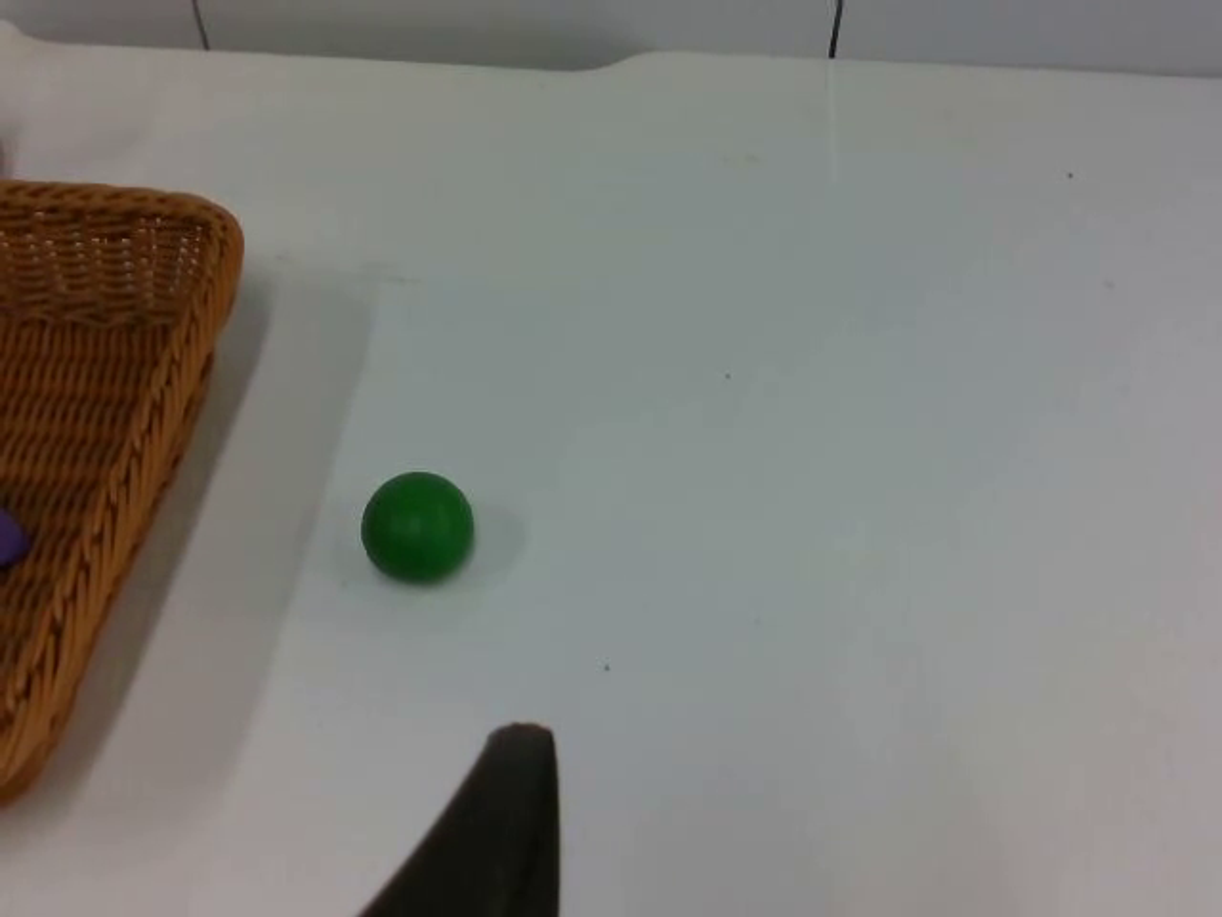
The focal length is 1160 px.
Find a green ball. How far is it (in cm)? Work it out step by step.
Location: (415, 528)
Edges: (361, 528), (474, 528)
Apparent span = 474 - 361 = 113 px
Physical span ≈ 4.4 cm
Depth = focal length × physical span / apparent span = 1160 × 4.4 / 113 = 45.2 cm
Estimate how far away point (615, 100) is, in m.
0.718
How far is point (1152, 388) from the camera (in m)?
0.556
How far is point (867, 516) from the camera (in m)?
0.502
